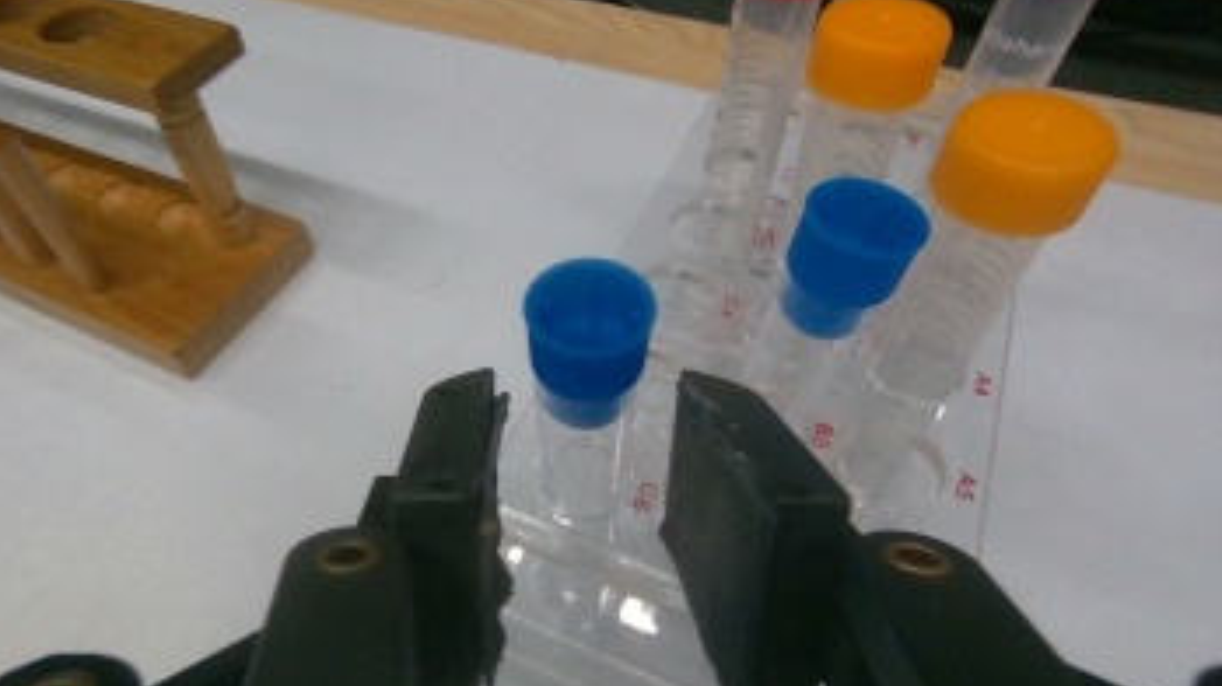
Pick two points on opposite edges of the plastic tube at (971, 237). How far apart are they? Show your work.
Real size ≈ 6.2 cm
Opposite edges: (834, 443), (1064, 100)
Size in pixels = √((1064 − 834)² + (443 − 100)²) = 413 px
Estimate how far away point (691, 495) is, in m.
0.093
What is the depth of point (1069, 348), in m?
0.233
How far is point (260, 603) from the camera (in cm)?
19.8
